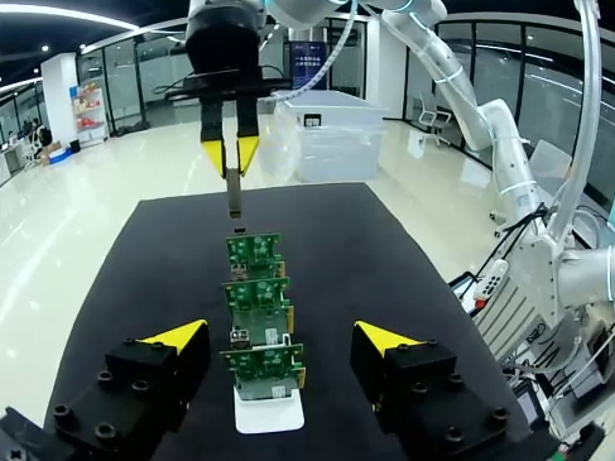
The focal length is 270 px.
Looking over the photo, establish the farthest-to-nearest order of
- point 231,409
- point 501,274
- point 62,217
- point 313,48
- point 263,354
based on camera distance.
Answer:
point 313,48, point 62,217, point 501,274, point 231,409, point 263,354

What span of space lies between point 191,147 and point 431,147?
399.4 centimetres

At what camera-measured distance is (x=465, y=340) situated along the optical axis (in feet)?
1.14

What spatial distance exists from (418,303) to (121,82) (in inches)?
250.53

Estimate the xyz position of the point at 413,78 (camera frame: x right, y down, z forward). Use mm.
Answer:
(2287, -3149, 4616)

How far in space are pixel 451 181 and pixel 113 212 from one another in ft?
12.50

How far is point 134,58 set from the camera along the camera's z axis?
3.83 m

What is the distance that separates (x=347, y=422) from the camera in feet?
0.84

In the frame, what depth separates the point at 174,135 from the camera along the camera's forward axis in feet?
14.07

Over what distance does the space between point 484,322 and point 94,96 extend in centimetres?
674.6

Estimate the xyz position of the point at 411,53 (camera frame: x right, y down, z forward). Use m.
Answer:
(2.248, -3.668, 4.369)

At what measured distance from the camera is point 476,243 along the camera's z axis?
1.89 m

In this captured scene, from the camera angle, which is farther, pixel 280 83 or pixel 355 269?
pixel 355 269

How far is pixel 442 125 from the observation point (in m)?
4.13

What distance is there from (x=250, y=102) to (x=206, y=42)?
82 mm

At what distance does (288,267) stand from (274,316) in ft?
0.69

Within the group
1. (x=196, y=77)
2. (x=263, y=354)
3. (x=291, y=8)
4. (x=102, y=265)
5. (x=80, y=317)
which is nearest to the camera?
(x=263, y=354)

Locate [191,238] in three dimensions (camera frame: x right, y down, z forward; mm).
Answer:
(-256, 17, 549)

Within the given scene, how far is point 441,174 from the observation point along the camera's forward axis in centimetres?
306.8

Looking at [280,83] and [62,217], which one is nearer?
[280,83]

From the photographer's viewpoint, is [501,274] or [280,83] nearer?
[280,83]

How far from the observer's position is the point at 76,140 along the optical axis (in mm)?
3927

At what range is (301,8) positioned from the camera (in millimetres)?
291
